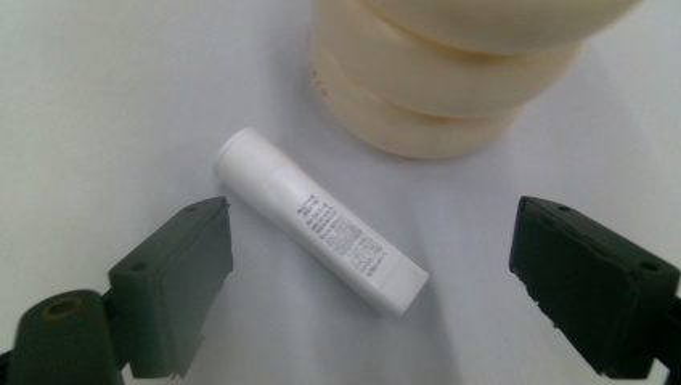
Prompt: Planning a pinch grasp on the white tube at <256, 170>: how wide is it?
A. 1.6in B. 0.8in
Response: B.

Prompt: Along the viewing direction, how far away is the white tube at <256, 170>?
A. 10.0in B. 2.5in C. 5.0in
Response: C.

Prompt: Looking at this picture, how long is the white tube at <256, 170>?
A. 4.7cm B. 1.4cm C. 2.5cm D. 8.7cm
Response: D.

